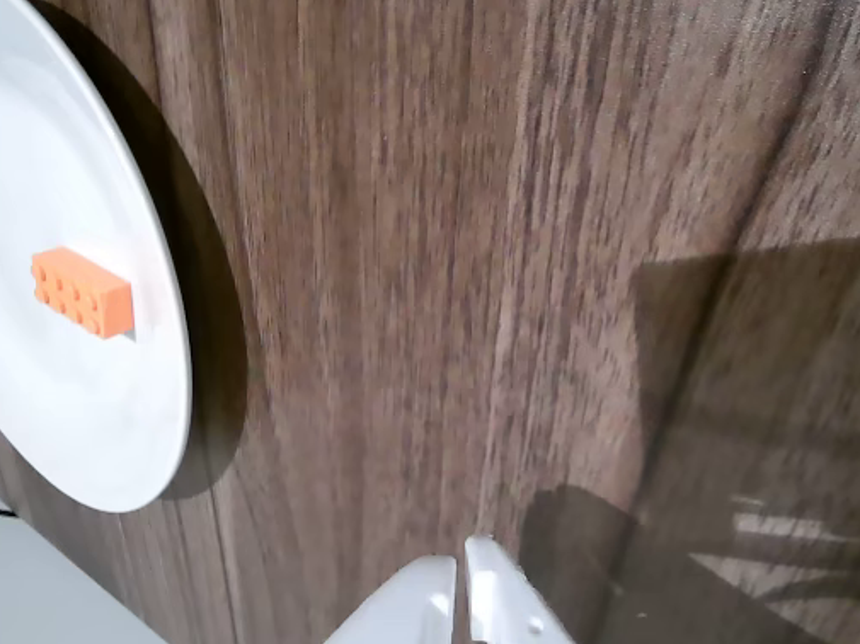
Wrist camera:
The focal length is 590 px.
need width of the lego block
Report lengths in mm. Use a full sentence.
=> From the image, the width of the lego block is estimated at 19 millimetres.
Please, the length of the lego block (mm)? Use a full sentence.
=> The span of the lego block along its longest direction is 37 millimetres.
